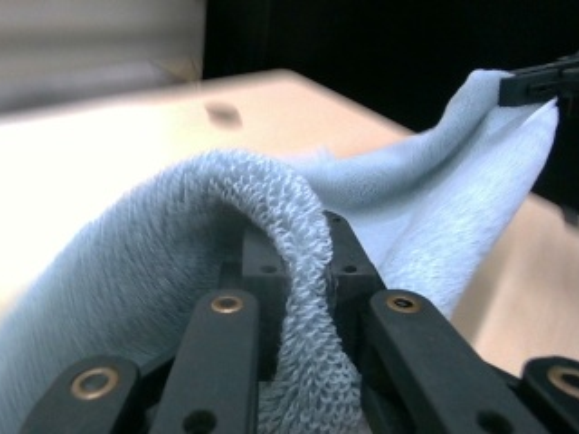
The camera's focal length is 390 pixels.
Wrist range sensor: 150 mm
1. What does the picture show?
A black gripper holds a light blue towel above a pale wooden-looking surface, while another black gripper holds part of it at the upper right.
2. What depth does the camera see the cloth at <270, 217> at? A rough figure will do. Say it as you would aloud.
Ninety millimetres
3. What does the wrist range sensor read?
150 mm
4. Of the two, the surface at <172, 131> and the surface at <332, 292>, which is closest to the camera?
The surface at <332, 292>
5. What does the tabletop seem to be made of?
Light-coloured wood
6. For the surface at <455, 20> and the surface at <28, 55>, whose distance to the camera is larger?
The surface at <28, 55>
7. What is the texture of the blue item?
It has a fuzzy, looped terry texture.
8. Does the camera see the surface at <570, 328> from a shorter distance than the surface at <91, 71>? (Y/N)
Y
